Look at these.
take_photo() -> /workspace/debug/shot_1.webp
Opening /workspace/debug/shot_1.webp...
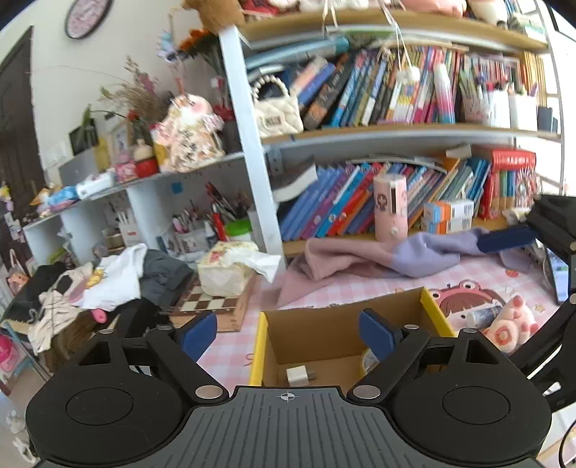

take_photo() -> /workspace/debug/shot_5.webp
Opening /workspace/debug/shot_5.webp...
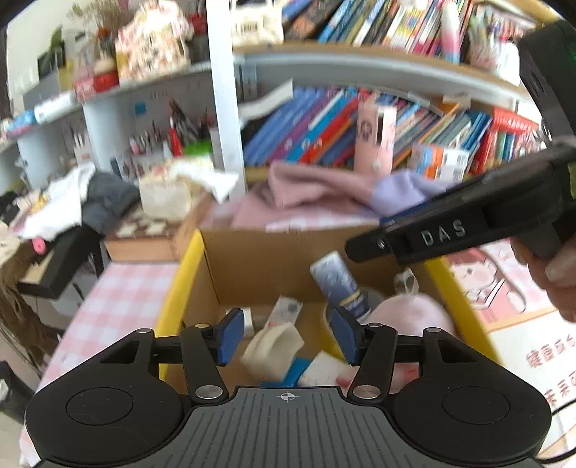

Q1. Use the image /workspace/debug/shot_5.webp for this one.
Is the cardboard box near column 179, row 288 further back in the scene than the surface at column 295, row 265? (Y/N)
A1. N

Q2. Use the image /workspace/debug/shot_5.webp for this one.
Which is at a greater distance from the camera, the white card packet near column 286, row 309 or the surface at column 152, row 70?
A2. the surface at column 152, row 70

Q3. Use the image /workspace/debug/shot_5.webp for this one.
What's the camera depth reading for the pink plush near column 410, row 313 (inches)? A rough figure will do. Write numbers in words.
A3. six inches

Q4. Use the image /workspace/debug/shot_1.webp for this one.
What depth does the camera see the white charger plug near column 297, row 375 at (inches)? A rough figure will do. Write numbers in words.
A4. fourteen inches

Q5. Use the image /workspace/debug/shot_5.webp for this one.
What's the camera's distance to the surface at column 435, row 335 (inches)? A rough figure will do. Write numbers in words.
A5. three inches

